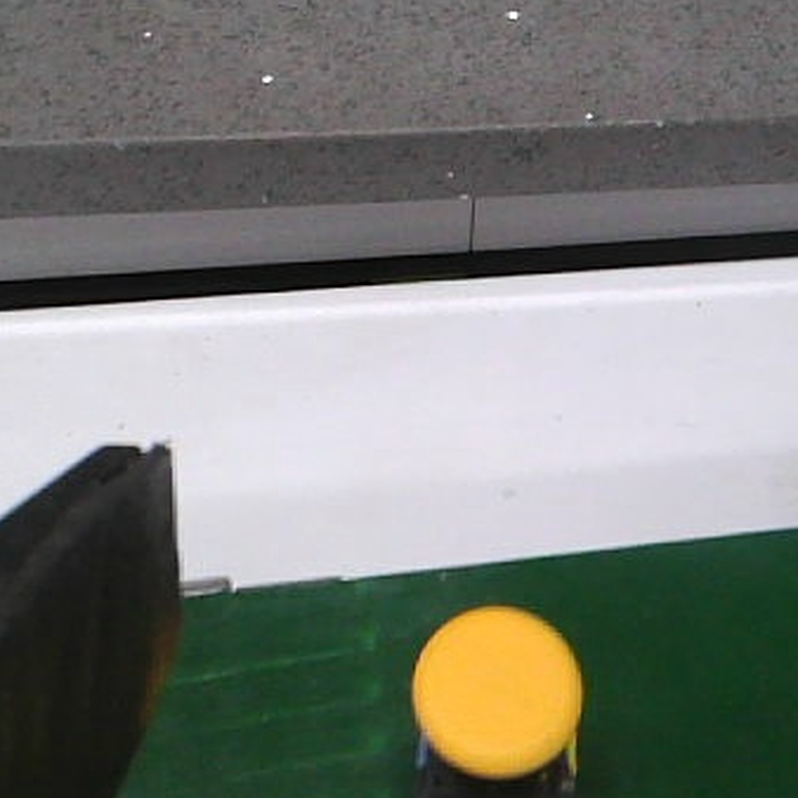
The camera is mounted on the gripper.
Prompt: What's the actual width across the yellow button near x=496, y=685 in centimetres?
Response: Approximately 3.8 cm.

